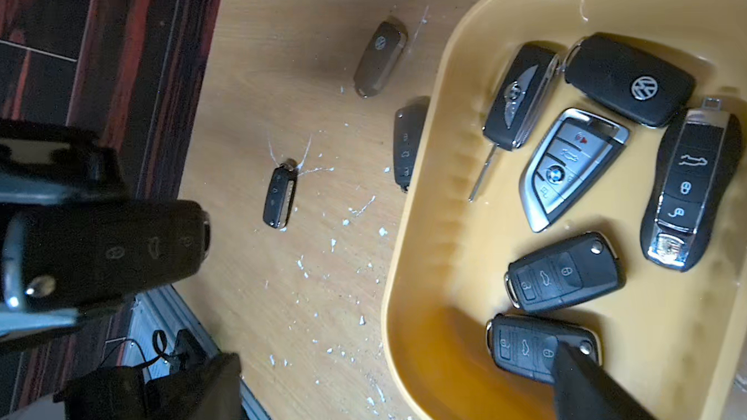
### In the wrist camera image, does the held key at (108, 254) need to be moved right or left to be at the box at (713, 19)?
right

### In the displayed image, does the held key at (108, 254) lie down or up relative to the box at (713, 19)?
down

